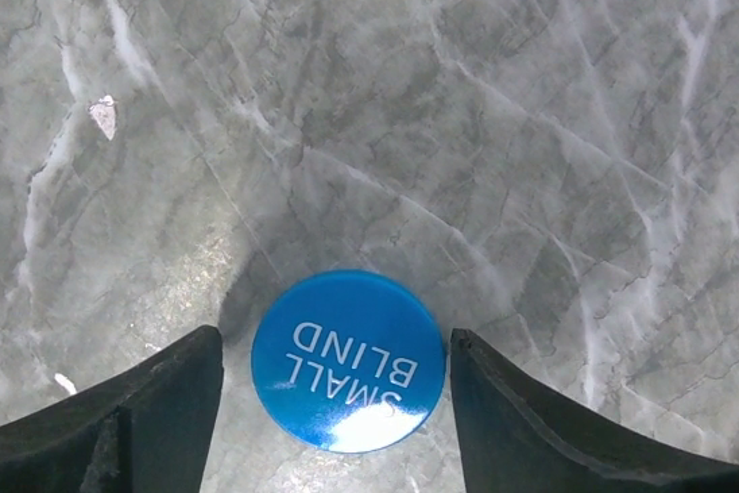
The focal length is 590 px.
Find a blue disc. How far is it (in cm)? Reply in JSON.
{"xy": [347, 355], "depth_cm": 15.0}
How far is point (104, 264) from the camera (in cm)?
15.2
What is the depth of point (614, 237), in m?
0.144
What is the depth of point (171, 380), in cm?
10.7
